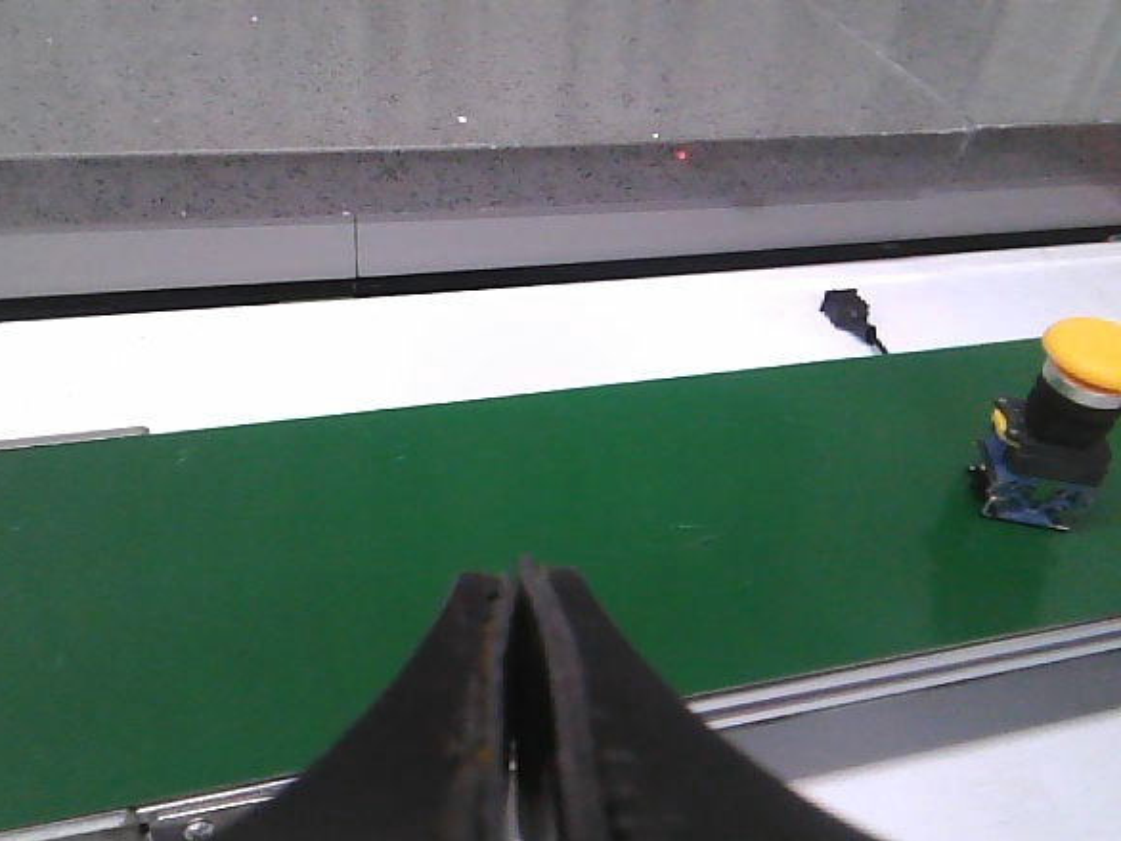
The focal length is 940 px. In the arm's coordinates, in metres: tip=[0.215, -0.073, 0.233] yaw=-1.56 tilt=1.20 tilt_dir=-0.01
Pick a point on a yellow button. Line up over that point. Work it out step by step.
Yellow button: at (1085, 345)
Spot straight below the gripper: below the picture
Gap right in the picture ~ 0.213 m
Gap up in the picture ~ 0.207 m
Picture right, in the arm's axes = (cos(yaw), sin(yaw)) = (cos(-1.56), sin(-1.56)) = (0.011, -1.000)
Picture up, in the arm's axes = (-sin(yaw), cos(yaw)) = (1.000, 0.011)
Move = gap right * picture right + gap up * picture up = 0.213 * (0.011, -1.000) + 0.207 * (1.000, 0.011) = (0.209, -0.211) m
Goal = tip + move = (0.215, -0.073) + (0.209, -0.211) = (0.424, -0.284) m
Distance to move = sqrt(0.209**2 + (-0.211)**2) = 0.297 m
Lined up to begin with (within 0.02 m)? 0.297 >= 0.02, so no
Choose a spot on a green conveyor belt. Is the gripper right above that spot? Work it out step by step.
Green conveyor belt: at (146, 620)
Spot straight below the gripper: below the picture
Gap right in the picture ~ -0.103 m
Gap up in the picture ~ 0.120 m
Picture right, in the arm's axes = (cos(yaw), sin(yaw)) = (cos(-1.56), sin(-1.56)) = (0.011, -1.000)
Picture up, in the arm's axes = (-sin(yaw), cos(yaw)) = (1.000, 0.011)
Move = gap right * picture right + gap up * picture up = -0.103 * (0.011, -1.000) + 0.120 * (1.000, 0.011) = (0.119, 0.104) m
Goal = tip + move = (0.215, -0.073) + (0.119, 0.104) = (0.334, 0.031) m
Distance to move = sqrt(0.119**2 + 0.104**2) = 0.158 m
Lined up (within 0.02 m)? 0.158 >= 0.02, so no
